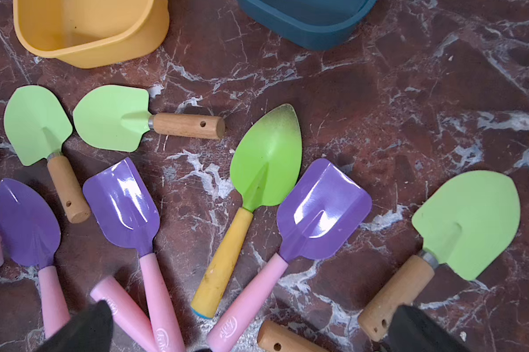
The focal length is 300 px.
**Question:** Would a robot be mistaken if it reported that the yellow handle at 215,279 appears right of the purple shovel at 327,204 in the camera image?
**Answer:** Yes.

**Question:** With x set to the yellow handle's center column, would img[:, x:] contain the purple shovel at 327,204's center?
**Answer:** Yes.

